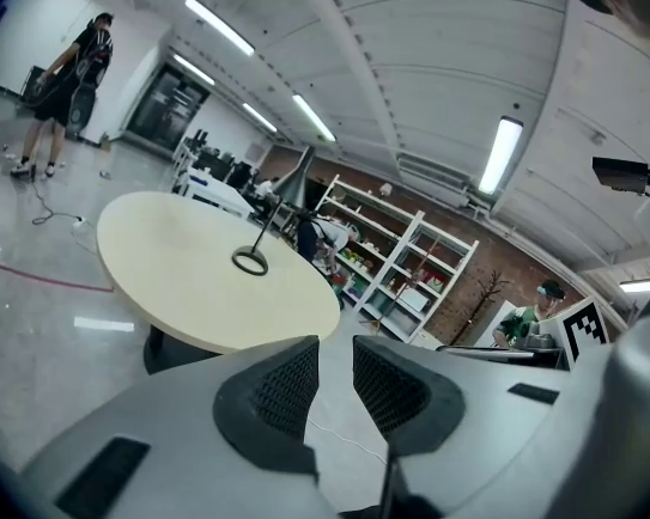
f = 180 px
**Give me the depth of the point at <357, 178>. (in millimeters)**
4209 millimeters.

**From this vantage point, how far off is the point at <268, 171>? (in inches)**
203 inches.

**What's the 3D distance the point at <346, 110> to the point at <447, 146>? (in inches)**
74 inches.

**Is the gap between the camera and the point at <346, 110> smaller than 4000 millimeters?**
Yes.

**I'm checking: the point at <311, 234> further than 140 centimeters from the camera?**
Yes.

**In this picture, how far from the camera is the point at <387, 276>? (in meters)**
3.05 meters.

